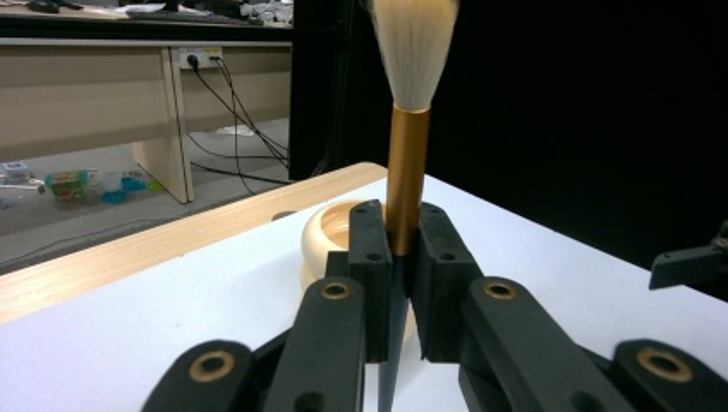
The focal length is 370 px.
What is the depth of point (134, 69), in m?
1.335
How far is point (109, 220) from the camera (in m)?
1.558
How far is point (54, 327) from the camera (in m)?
0.286
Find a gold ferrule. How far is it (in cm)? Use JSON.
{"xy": [411, 122], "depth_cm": 8.3}
